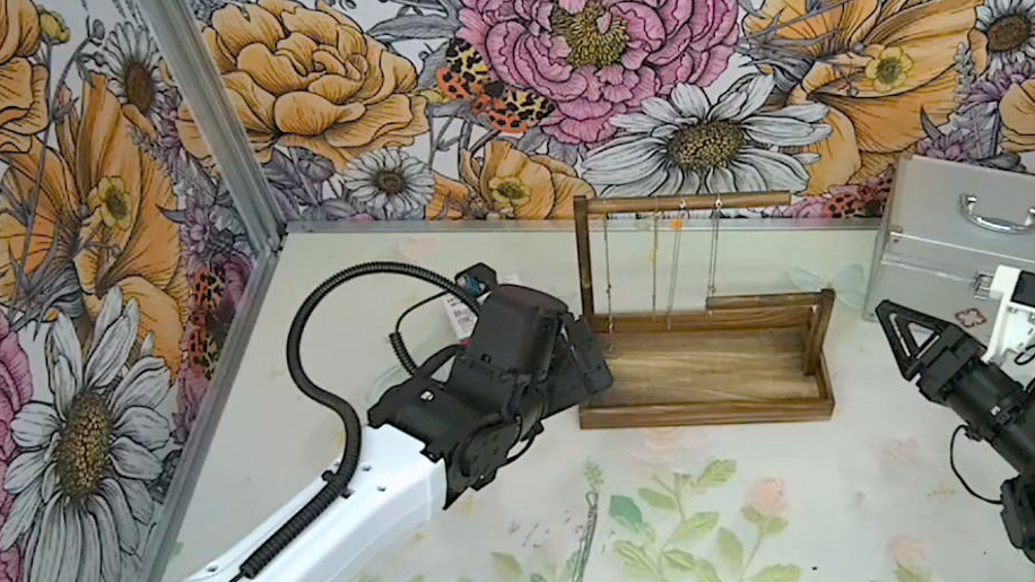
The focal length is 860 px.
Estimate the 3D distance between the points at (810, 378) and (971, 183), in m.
0.314
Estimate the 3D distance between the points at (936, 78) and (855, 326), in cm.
33.2
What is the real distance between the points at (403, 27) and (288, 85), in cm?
18.4
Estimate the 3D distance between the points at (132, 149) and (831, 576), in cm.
89.6
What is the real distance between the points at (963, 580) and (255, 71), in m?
1.032
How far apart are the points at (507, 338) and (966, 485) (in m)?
0.446
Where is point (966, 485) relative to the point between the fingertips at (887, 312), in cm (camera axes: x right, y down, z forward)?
5.4, 15.6, -6.5
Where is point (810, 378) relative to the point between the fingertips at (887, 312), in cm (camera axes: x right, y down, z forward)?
-3.3, 8.4, 22.0
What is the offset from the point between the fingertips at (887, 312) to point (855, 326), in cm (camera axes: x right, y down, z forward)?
3.9, 2.1, 28.8
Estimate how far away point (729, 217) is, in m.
1.286
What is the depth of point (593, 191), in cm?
123.7
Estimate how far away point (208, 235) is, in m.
1.122
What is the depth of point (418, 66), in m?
1.074
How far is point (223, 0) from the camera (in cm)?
100.7
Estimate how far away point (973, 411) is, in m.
0.762
